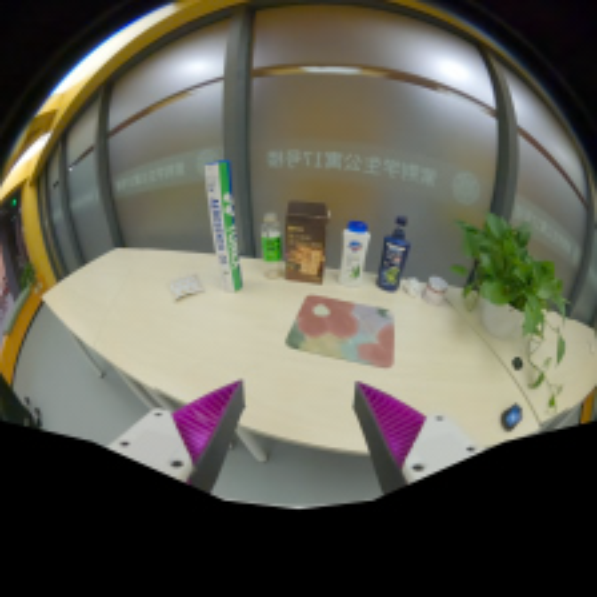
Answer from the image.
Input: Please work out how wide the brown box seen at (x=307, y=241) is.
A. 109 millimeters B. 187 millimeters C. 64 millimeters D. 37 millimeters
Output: A.
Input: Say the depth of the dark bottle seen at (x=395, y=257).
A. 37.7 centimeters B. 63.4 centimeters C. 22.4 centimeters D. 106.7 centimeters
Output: B.
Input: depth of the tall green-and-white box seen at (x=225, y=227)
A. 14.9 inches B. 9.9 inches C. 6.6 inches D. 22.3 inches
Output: D.
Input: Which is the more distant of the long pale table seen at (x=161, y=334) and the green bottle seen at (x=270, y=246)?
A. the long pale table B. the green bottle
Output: B.
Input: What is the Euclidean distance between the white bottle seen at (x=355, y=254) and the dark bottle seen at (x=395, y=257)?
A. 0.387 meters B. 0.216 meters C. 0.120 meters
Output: C.
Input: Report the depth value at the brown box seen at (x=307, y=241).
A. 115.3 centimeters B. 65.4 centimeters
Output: B.
